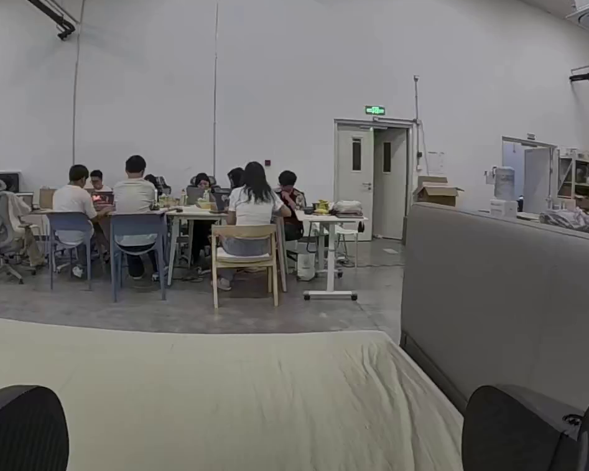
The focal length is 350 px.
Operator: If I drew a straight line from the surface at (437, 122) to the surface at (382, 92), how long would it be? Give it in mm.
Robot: The distance is about 1237 millimeters.
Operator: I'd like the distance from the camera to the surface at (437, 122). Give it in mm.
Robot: 6174 millimeters.
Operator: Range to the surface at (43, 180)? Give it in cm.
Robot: That's 526.4 centimeters.
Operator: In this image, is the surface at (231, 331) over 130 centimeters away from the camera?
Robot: Yes.
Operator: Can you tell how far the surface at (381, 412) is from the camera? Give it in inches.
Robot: About 32.8 inches from the camera.
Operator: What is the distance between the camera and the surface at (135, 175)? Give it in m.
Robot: It's 3.014 meters away.
